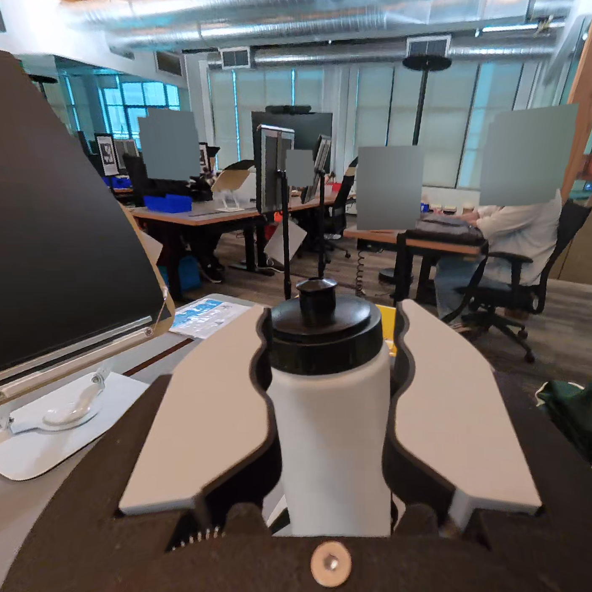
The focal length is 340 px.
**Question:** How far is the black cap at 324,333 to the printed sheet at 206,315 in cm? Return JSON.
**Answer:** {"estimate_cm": 85.1}

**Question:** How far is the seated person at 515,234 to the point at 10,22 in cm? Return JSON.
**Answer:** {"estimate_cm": 742.6}

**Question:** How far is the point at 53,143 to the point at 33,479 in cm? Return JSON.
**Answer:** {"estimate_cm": 47.3}

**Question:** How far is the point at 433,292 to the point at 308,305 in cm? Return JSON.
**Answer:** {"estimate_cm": 309.1}

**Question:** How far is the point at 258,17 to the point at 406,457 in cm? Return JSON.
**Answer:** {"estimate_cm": 623.8}

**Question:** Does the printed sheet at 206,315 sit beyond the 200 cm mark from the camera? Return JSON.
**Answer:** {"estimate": false}

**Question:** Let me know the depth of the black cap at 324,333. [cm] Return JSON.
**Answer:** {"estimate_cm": 14.9}

